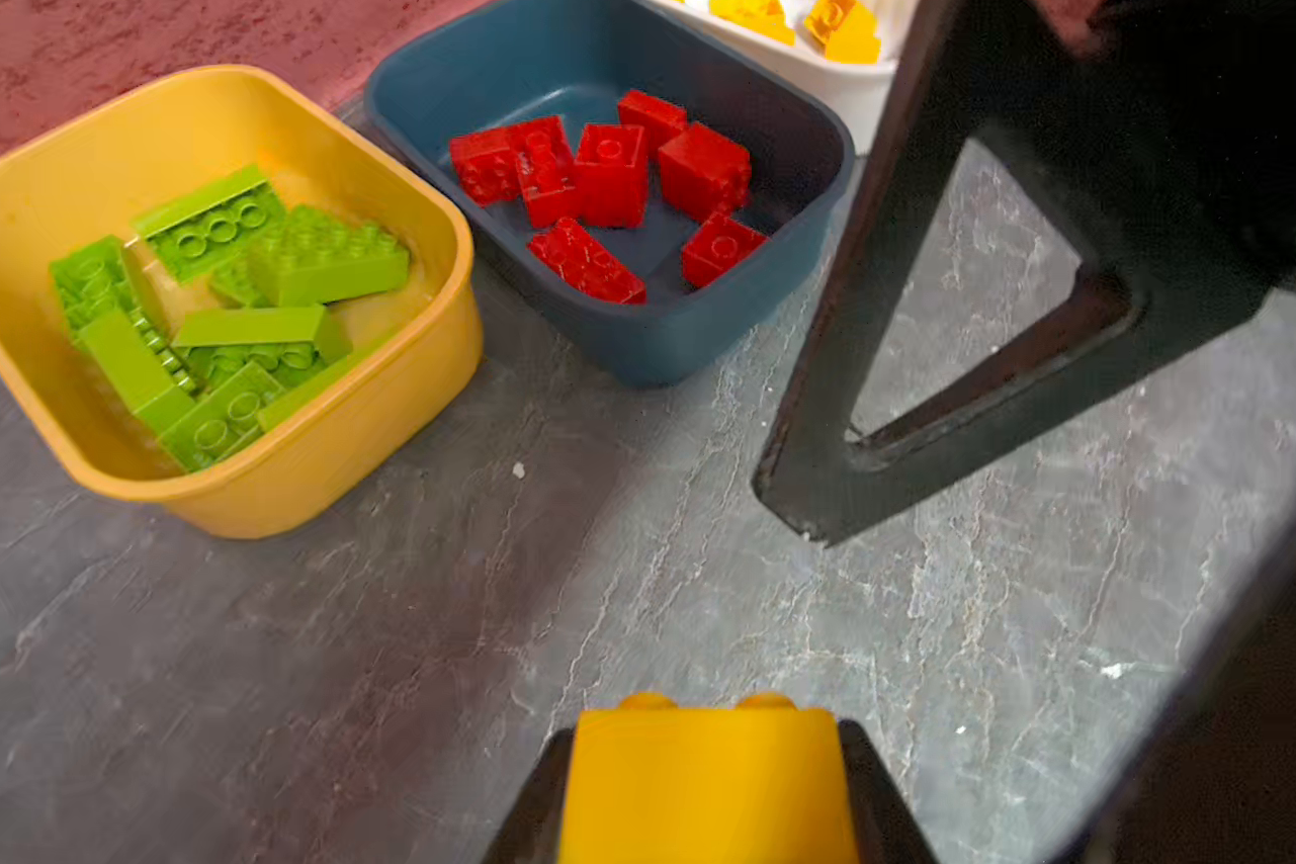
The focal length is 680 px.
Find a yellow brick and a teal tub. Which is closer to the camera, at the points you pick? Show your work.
Yellow brick: at (706, 814), depth ~ 7.5 cm
Teal tub: at (611, 341), depth ~ 28.7 cm
Comparison: 7.5 < 28.7
Closer to the camera: yellow brick
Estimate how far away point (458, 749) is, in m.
0.244
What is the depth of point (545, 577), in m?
0.278
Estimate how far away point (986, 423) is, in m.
0.103
